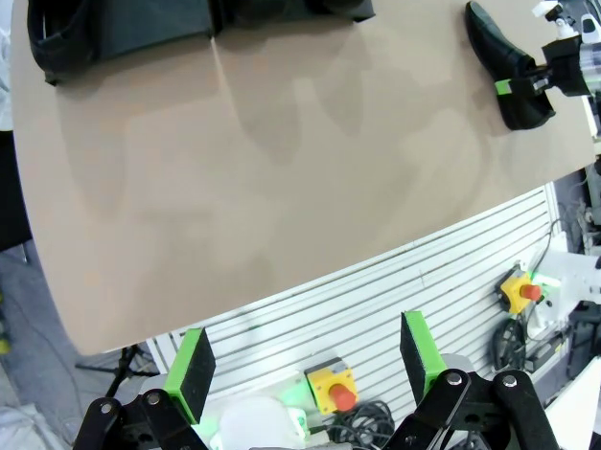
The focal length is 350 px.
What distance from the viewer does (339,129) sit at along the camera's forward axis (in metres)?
0.47

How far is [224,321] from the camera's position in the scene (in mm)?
570

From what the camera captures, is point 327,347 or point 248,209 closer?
point 248,209

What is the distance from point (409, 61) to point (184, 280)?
474mm

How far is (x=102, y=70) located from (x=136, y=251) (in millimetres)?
248

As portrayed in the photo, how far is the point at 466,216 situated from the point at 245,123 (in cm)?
38.2

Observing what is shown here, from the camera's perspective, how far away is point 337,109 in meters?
0.47

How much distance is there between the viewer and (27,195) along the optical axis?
0.36 m

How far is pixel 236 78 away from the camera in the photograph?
43.3cm

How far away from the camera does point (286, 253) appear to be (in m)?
0.46

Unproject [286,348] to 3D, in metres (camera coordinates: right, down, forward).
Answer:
(-0.026, 0.221, 0.600)

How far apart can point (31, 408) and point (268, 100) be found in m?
1.60

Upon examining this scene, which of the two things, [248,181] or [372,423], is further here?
[372,423]

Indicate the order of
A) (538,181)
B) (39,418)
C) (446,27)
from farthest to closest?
1. (39,418)
2. (538,181)
3. (446,27)

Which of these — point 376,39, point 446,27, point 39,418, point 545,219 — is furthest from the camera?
point 39,418

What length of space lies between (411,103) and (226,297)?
39.8cm

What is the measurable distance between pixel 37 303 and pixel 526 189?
5.296ft

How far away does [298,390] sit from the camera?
59.8 centimetres

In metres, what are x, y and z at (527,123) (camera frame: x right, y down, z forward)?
(0.414, -0.187, 0.523)

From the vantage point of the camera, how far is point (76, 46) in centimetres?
25.6

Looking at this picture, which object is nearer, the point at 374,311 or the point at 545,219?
the point at 374,311

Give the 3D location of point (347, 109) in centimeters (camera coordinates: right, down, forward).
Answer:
(6.7, -16.5, 47.7)

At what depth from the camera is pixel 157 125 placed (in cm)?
40.6
